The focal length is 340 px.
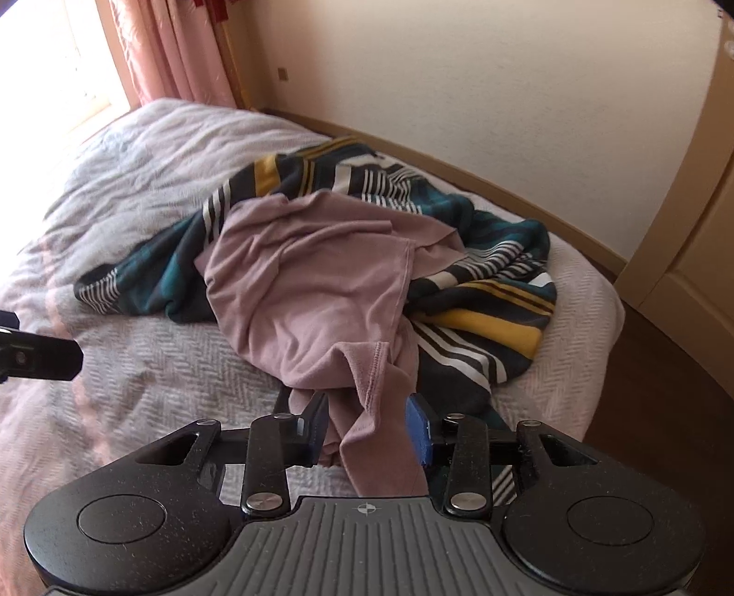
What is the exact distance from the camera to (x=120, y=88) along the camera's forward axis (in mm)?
1225

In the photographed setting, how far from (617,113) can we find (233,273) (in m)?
1.080

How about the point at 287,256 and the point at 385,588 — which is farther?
the point at 287,256

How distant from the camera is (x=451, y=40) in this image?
930 mm

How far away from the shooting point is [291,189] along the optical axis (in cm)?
38.6

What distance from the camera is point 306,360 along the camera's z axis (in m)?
0.240

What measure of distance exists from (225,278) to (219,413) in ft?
0.409

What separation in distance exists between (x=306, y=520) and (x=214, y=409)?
10.60 inches

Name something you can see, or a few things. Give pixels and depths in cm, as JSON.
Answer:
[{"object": "striped garment", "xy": [483, 322], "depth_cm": 27.6}]

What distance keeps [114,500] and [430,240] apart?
0.334 m

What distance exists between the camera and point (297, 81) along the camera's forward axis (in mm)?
1566

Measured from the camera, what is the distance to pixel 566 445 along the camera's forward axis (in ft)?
0.240

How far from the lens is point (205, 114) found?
67.1 cm

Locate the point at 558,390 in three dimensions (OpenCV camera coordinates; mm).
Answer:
(169, 80, 271)

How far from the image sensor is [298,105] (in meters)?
1.703

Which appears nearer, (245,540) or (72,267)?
(245,540)

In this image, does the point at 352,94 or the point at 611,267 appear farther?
the point at 352,94

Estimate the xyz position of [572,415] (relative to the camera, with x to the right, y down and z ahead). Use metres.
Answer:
(0.192, 0.106, 0.274)
